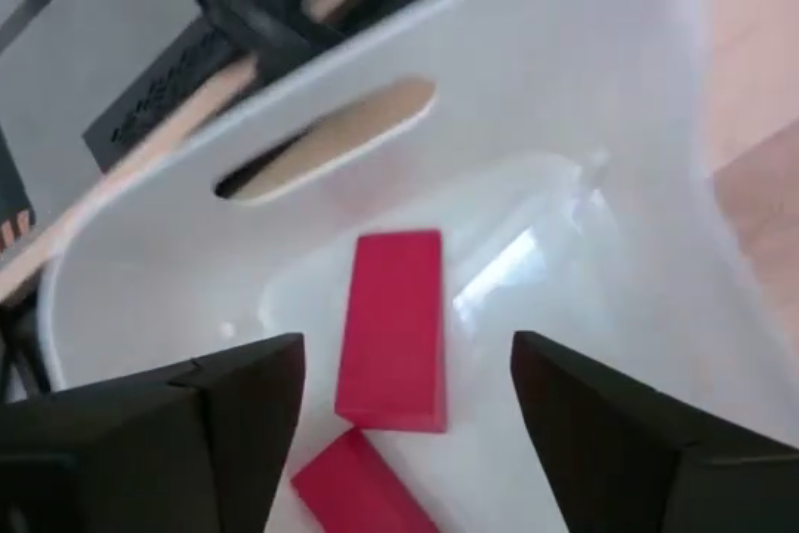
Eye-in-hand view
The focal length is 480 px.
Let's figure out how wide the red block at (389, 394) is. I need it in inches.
Maybe 1.2in.
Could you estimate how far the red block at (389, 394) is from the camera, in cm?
Estimated at 15.0cm.
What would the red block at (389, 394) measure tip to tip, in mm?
That's around 63mm.
